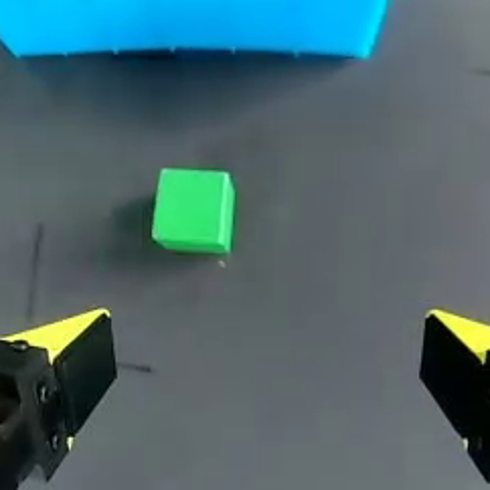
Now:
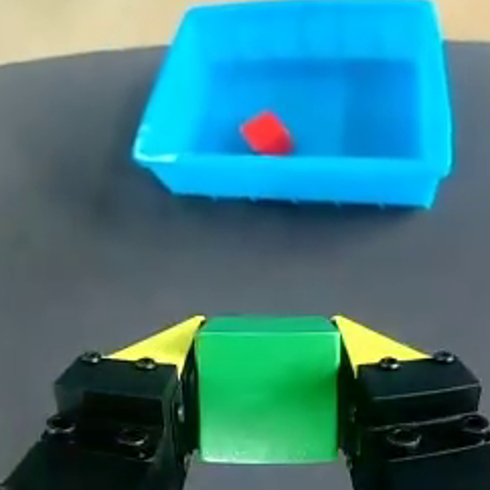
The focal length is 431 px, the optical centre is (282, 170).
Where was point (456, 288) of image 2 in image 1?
[409, 166]
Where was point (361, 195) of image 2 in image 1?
[267, 31]
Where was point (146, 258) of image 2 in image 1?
out of view
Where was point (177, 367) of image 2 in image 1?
on the gripper
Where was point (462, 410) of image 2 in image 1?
on the gripper
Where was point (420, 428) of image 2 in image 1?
on the gripper
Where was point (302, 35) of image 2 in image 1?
out of view
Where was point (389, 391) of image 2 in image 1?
on the gripper
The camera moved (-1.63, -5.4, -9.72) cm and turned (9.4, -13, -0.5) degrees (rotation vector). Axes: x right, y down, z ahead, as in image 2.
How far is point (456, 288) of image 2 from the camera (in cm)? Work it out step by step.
Same point in image 1: (409, 166)
Lens distortion: too large to triangulate
Depth ~ 28.7 cm
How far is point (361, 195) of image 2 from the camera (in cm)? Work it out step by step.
Same point in image 1: (267, 31)
Lens distortion: too large to triangulate
Depth ~ 31.4 cm
